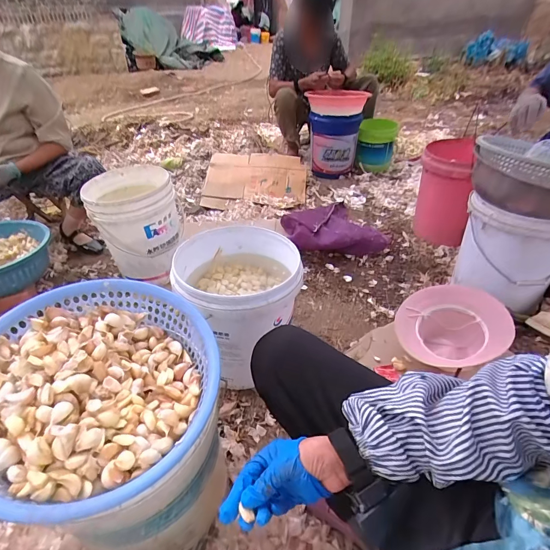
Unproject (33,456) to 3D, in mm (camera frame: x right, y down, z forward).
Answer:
(-282, 212, 412)

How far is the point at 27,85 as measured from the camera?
1331 millimetres

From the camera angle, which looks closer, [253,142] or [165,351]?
[165,351]

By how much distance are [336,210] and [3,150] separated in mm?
1468

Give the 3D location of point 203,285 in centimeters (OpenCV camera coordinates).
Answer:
(-19.0, 2.8, 93.9)

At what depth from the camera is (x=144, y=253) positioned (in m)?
1.235

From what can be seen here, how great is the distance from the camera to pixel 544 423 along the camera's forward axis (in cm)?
32.5

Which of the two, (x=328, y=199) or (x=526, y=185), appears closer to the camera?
(x=526, y=185)

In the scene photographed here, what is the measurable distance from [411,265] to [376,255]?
0.480 feet

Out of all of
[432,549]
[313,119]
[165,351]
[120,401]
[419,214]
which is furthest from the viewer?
[313,119]

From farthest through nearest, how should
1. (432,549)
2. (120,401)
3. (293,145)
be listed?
1. (293,145)
2. (120,401)
3. (432,549)

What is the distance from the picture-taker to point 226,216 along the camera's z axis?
177.2 centimetres

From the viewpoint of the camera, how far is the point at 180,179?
206.7 centimetres

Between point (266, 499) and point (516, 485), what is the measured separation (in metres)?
0.241

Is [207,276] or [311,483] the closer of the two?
[311,483]

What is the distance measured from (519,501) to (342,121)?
84.22 inches

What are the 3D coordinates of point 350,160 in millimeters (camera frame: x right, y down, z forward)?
(481, -727, 2240)

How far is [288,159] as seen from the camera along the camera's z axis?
6.938 ft

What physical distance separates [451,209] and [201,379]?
129.5 centimetres

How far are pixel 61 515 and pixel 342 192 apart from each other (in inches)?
74.70

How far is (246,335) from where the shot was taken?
81.0cm

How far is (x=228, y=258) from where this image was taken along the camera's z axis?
0.977m

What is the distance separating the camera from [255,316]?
2.563 feet
